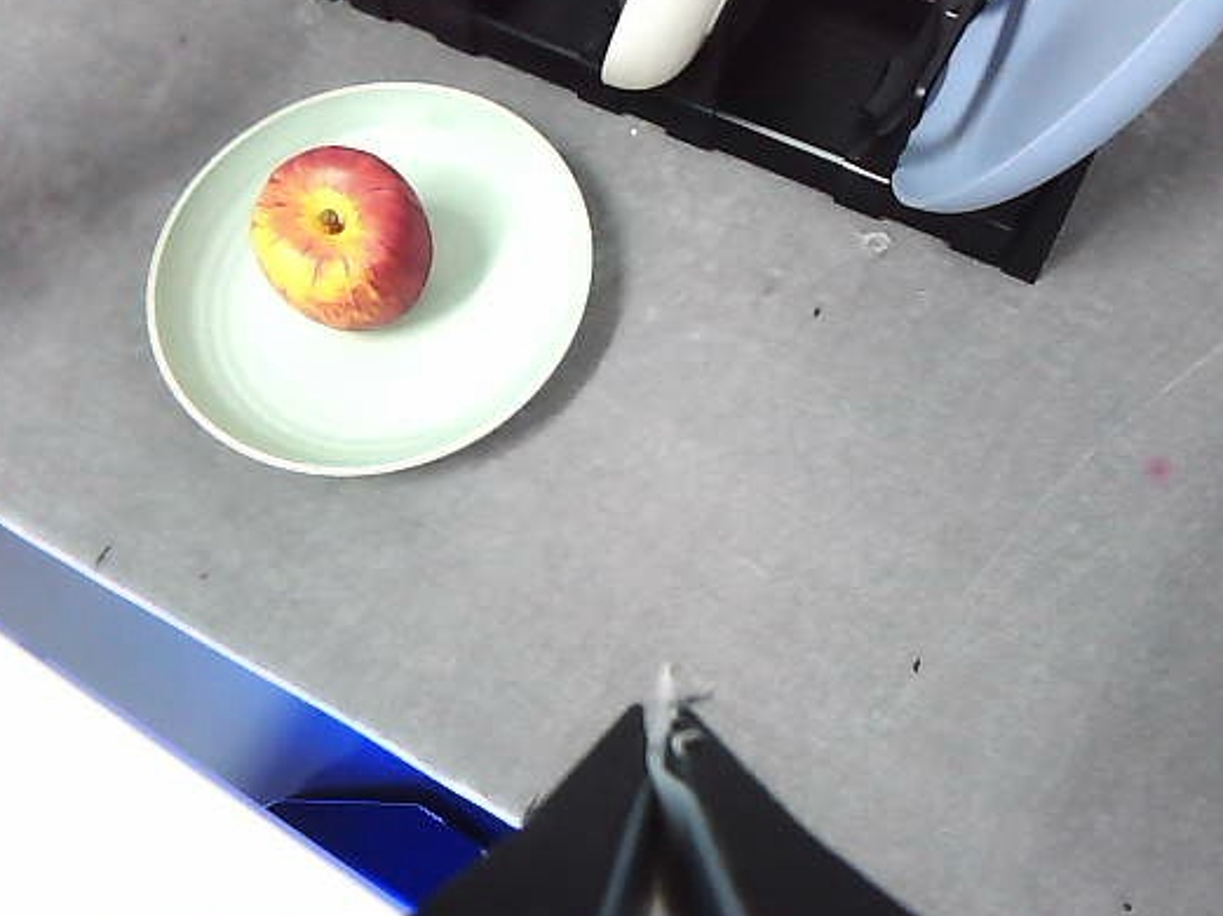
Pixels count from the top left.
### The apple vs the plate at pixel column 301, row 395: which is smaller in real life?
The apple.

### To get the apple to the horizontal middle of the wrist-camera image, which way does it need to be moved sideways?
Right.

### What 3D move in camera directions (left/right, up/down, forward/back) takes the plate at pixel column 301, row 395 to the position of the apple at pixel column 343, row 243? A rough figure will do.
1 in to the right, 2 in up, 2 in back.

